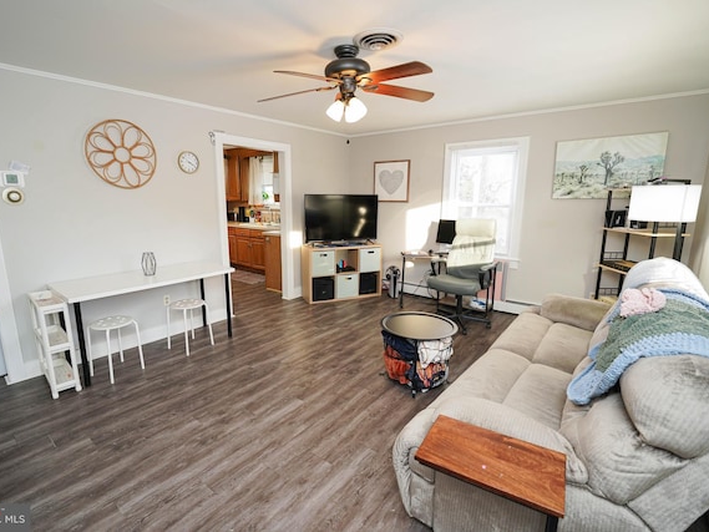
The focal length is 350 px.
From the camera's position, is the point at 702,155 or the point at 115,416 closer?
the point at 115,416

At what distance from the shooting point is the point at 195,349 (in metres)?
3.42

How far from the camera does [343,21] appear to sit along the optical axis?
6.44 ft

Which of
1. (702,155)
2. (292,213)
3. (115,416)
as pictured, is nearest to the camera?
(115,416)

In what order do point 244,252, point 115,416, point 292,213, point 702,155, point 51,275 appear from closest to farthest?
point 115,416, point 51,275, point 702,155, point 292,213, point 244,252

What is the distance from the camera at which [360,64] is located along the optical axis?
2.14 metres

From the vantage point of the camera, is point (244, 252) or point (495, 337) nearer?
point (495, 337)

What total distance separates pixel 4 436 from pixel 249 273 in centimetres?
474

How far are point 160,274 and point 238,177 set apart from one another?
4432 mm

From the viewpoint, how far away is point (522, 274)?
449 centimetres

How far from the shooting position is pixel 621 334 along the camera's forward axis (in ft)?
5.48

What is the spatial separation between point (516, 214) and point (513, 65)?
2130mm

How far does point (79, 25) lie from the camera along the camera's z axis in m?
1.94

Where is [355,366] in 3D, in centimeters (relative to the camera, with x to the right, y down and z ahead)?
(1, 90, 313)

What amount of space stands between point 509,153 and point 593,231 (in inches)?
52.5

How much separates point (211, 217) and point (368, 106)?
2.13 m

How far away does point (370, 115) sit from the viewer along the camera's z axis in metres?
4.24

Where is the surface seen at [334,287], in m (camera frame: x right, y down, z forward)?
(-0.30, 0.31, 5.08)

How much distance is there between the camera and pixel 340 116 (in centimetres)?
242

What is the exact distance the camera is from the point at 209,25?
1.98 metres

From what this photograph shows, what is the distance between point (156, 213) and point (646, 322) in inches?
152

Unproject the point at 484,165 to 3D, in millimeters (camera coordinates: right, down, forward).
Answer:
(1692, -1324, 4675)

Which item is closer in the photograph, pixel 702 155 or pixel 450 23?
pixel 450 23
